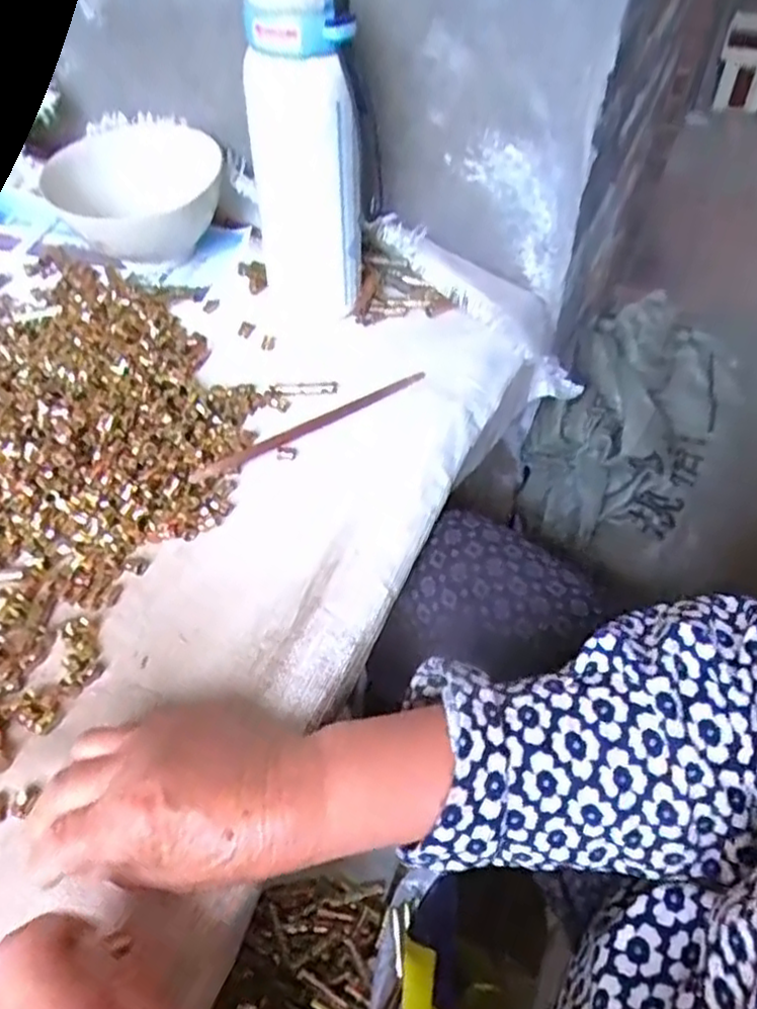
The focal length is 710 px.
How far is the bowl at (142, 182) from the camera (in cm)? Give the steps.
Edges: (39, 186), (221, 186)
True size ≈ 15.9 cm
Apparent size = 221 − 39 = 182 px
Distance = focal length × true size ÷ apparent size = 710 × 15.9 ÷ 182 = 62.0 cm
